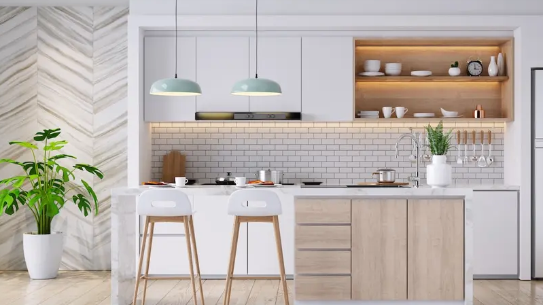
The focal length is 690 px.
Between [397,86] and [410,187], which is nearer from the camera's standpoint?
[410,187]

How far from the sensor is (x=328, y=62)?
671 cm

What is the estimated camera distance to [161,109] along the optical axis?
268 inches

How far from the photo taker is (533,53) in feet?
21.0

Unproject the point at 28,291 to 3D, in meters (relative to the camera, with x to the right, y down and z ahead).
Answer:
(-2.07, 1.18, 6.00)

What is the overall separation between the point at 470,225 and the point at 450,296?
1.73ft

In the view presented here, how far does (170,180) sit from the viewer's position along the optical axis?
6922mm

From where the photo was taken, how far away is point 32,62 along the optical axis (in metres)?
7.20

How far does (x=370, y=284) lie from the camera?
495cm

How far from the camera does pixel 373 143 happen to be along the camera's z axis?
712 centimetres

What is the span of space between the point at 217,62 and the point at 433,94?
223 cm

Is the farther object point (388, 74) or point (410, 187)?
point (388, 74)

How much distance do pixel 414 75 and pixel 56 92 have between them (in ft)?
11.8

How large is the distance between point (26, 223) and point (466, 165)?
4.53 m

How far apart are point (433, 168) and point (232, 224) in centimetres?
222

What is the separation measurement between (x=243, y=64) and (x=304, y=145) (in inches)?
42.2

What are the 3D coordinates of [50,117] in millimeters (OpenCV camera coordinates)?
(-2244, -352, 7179)

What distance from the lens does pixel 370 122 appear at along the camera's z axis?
6952 millimetres

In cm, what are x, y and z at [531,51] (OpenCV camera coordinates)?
(243, -94, 640)

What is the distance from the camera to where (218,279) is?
6510 mm
